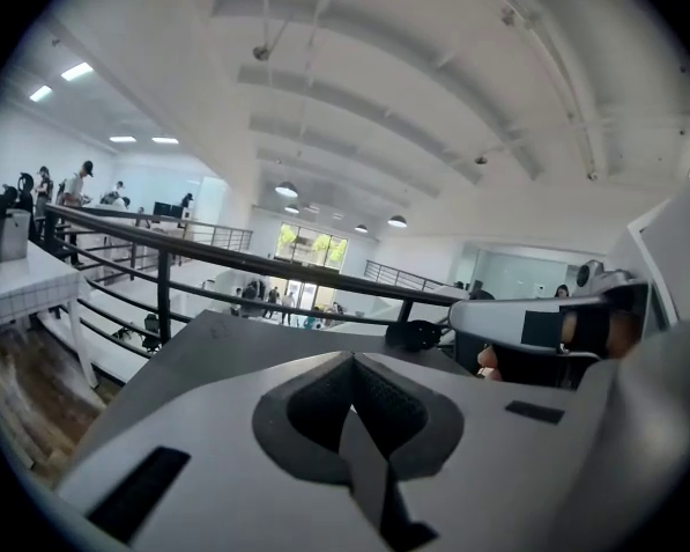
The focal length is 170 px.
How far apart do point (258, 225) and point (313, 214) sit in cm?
206.0

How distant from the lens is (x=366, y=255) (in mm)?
6831

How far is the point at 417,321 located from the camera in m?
0.902

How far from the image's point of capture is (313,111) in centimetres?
259.1

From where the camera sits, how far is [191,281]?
8.833 ft

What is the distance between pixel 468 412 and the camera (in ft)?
0.150

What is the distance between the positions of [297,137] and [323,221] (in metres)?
3.137

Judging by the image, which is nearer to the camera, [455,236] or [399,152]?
[399,152]

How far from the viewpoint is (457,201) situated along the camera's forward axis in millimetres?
3973

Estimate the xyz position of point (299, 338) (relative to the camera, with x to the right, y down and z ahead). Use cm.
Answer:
(-19.1, 26.6, 71.6)

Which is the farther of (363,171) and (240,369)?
(363,171)

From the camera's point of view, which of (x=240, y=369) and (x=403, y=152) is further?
(x=403, y=152)

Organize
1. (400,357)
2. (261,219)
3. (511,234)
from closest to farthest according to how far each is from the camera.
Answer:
1. (400,357)
2. (511,234)
3. (261,219)

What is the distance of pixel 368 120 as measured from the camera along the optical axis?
250.1cm

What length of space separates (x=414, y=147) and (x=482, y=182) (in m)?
1.894

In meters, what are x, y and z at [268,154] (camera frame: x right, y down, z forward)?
(-2.227, -3.468, 4.168)

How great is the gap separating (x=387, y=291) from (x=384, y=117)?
10.882 ft

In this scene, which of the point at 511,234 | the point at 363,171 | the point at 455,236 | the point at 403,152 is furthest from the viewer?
the point at 363,171

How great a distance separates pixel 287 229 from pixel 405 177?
168.66 inches

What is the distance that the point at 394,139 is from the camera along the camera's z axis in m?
2.971

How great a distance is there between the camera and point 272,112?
2.669 m

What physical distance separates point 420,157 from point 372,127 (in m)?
1.317

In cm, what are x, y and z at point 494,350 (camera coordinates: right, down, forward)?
(10.8, 5.6, 10.0)
